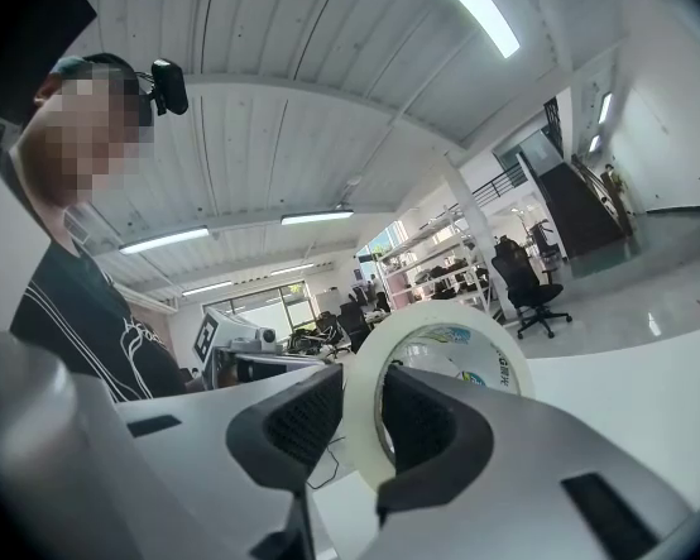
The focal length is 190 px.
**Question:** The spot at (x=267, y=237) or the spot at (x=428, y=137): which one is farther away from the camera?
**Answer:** The spot at (x=267, y=237).

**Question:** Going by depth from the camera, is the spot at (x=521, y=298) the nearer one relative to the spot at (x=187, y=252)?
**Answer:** Yes.

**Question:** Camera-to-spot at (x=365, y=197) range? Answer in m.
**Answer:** 3.34 m.

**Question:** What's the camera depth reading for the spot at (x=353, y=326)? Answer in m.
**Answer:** 2.89 m.

